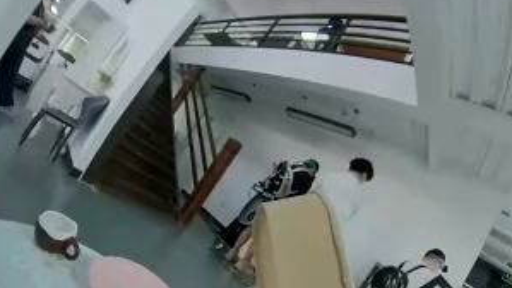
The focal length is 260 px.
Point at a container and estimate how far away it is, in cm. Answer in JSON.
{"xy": [303, 254], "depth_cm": 16.0}
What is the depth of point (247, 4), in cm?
568.5
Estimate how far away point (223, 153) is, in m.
3.317
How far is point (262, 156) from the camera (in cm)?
413.8
